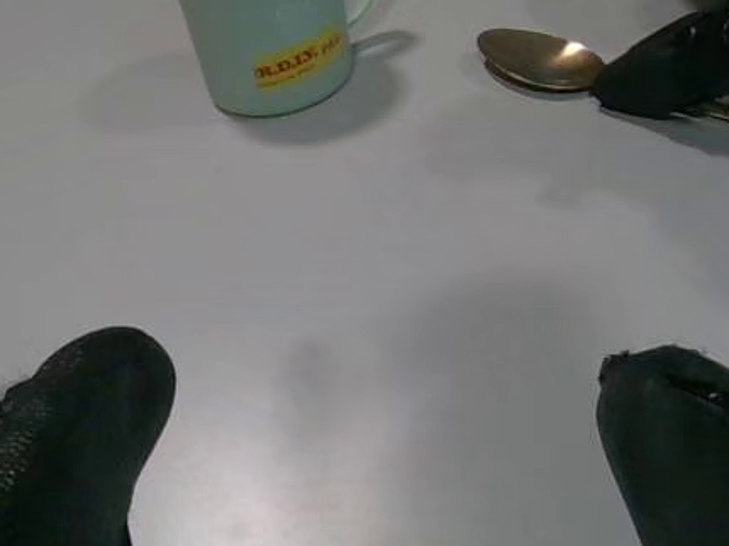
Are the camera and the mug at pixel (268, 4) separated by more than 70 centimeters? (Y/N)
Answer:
N
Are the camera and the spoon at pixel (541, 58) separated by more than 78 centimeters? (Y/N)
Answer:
N
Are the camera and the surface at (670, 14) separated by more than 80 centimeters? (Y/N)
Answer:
N
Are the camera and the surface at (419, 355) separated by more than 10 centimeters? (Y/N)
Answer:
Y
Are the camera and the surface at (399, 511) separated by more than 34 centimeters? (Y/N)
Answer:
N
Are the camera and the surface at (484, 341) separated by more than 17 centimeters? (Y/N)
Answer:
Y
